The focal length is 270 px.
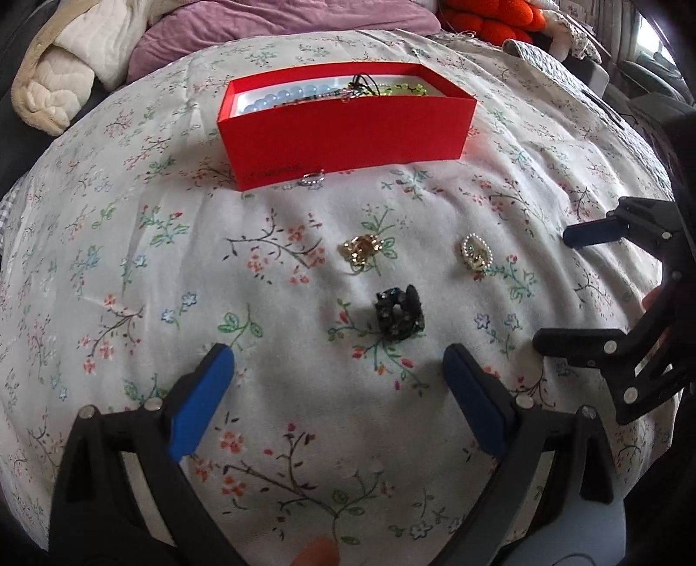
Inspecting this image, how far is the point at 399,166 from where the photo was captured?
18.3cm

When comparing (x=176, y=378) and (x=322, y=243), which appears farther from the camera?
(x=322, y=243)

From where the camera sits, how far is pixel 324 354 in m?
0.11

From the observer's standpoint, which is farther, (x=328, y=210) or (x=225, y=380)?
(x=328, y=210)

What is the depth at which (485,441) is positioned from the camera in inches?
2.45

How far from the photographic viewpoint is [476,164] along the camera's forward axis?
184 millimetres

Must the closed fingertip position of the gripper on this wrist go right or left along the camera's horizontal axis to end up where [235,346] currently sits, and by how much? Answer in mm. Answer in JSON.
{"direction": "left", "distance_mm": 47}

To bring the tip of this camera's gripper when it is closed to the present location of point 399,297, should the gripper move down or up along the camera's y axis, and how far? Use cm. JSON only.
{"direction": "up", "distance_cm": 2.4}

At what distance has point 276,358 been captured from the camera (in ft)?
0.37

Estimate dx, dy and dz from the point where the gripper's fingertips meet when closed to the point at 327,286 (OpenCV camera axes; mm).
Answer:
(-4, -29, 2)

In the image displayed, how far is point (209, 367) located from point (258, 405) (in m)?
0.03

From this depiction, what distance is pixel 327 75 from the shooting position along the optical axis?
18.9cm

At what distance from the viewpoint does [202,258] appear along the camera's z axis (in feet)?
0.45

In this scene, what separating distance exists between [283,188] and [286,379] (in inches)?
4.70

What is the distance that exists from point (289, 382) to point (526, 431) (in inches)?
3.59

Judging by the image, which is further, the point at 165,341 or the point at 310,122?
the point at 310,122

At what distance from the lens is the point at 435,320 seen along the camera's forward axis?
0.399ft

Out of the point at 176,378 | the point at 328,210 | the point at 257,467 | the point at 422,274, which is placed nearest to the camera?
the point at 257,467

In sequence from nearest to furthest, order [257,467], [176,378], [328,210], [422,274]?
[257,467] → [176,378] → [422,274] → [328,210]

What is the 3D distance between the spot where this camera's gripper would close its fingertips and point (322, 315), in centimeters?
1.8

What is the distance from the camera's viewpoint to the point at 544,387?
0.09 meters

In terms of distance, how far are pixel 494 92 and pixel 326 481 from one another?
0.49m

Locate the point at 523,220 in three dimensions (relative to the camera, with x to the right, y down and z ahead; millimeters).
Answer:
(128, -37, 148)

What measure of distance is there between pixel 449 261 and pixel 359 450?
0.11 metres

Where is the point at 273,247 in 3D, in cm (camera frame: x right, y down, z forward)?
(-3.5, -1.5, 14.3)

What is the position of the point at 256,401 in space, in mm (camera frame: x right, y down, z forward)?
(-34, 54, 100)

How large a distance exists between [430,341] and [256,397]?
0.266 ft
